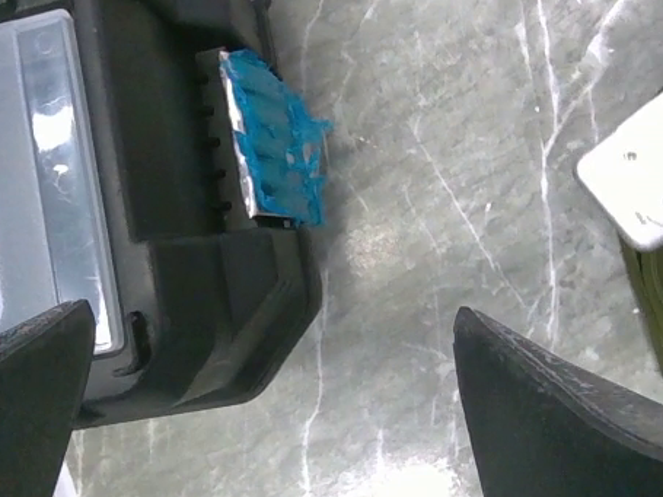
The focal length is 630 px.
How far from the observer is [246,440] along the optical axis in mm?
381

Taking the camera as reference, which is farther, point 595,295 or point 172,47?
point 595,295

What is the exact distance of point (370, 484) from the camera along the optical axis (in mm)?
372

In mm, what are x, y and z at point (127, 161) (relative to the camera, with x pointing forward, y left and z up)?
(183, 60, 26)

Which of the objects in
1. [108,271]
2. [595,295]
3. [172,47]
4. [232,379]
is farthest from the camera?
[595,295]

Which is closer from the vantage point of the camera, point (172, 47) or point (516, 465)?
point (516, 465)

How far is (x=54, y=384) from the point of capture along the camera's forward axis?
124 millimetres

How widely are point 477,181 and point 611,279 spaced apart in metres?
0.09

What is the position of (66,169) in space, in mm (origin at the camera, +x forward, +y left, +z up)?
(179, 77, 23)

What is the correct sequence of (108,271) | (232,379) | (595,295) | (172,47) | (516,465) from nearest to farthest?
(516,465) < (108,271) < (172,47) < (232,379) < (595,295)

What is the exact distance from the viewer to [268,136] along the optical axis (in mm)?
252

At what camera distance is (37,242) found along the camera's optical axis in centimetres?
17.8

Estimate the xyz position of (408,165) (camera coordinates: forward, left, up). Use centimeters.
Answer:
(37.5, -4.5, 4.9)

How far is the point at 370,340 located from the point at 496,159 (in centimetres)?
12.8

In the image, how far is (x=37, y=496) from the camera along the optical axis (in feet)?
0.38

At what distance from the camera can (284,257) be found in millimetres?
240

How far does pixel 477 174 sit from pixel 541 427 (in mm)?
286

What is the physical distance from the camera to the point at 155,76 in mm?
202

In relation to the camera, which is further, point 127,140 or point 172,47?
point 172,47

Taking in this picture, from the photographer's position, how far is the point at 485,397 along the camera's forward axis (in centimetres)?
12.6

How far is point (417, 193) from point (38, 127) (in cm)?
23.7

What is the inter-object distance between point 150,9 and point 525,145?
0.24m

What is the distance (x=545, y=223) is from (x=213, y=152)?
210mm
